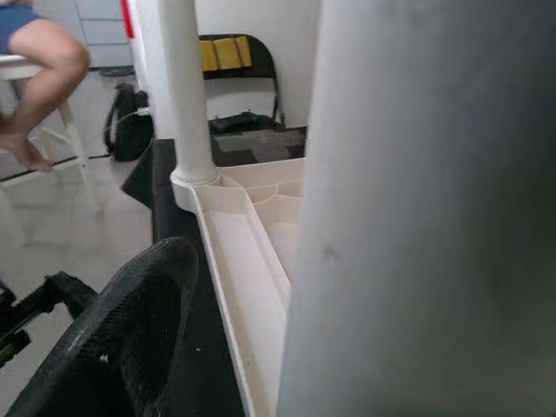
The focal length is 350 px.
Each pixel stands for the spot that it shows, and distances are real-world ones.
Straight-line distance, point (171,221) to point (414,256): 0.344 m.
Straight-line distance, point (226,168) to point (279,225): 0.099 m.
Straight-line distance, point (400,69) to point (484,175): 0.030 m.
